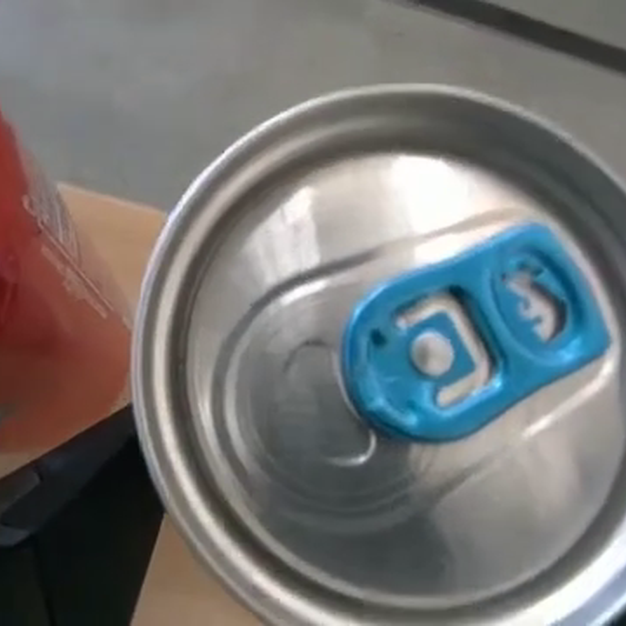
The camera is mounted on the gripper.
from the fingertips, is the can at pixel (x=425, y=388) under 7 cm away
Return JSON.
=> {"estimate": true}
